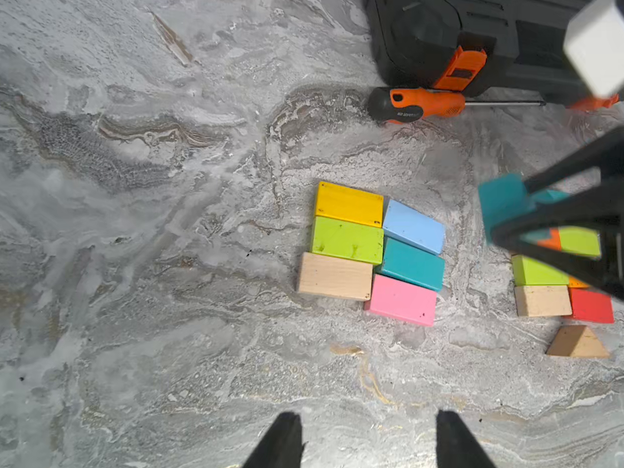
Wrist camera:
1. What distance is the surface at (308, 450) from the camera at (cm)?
24.6
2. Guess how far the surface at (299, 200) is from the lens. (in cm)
29.5
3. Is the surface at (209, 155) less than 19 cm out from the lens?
nope
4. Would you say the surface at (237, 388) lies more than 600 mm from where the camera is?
nope
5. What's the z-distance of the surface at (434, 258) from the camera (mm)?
290
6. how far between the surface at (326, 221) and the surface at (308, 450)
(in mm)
162
